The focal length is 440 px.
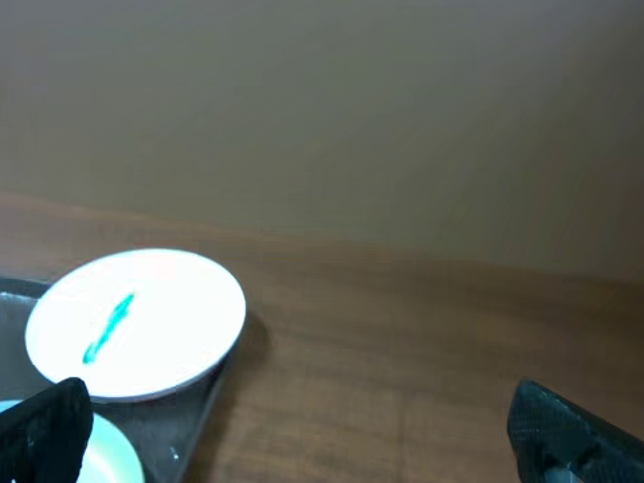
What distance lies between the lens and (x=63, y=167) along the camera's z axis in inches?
24.20

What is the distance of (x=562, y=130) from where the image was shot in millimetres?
560

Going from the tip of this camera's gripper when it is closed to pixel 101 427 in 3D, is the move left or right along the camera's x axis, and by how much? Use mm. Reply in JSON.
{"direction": "left", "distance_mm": 142}

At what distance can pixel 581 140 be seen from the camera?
0.564m

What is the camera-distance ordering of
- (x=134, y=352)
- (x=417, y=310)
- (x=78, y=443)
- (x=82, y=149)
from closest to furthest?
(x=78, y=443) < (x=134, y=352) < (x=417, y=310) < (x=82, y=149)

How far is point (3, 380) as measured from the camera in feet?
1.058

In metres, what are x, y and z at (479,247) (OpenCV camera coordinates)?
(0.225, 0.009, 0.635)

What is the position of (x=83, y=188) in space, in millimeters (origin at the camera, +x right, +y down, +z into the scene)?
(-354, -79, 627)

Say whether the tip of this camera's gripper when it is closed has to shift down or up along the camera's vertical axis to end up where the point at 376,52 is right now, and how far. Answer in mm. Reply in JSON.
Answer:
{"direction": "up", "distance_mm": 263}

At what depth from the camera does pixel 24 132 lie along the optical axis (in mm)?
594

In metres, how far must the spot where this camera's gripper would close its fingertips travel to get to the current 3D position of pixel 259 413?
0.264

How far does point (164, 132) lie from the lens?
1.914 feet

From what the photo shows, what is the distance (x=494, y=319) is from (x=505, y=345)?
48 millimetres

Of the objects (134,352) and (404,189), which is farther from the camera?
(404,189)

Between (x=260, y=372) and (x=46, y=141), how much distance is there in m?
0.481

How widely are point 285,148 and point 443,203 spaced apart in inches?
9.06

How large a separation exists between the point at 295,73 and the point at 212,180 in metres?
0.187

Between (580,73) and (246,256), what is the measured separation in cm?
46.4

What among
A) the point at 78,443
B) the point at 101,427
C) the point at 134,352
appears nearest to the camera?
the point at 78,443

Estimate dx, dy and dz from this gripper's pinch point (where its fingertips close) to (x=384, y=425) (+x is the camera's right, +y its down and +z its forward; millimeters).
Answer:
(54, 111, 251)

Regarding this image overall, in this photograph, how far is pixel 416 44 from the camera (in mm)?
524

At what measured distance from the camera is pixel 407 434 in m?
0.340

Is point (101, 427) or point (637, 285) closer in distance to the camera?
point (101, 427)

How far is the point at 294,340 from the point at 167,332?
0.120 meters

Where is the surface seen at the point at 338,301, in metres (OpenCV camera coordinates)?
(0.018, 0.068, 0.497)

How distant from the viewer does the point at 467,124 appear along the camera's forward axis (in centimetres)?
56.1
